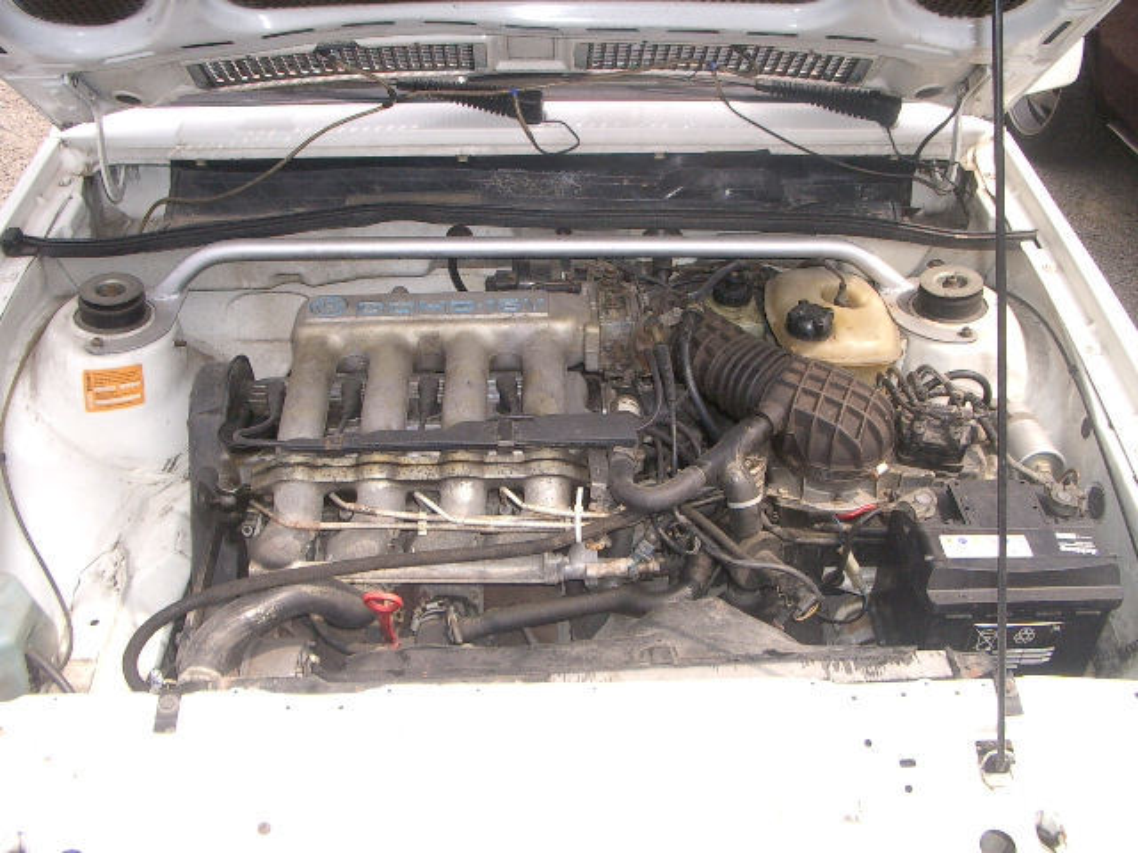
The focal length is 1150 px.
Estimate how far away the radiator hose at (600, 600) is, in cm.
128.3
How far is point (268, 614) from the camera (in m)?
1.130
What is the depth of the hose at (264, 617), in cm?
118.5
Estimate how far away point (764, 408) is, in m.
1.262
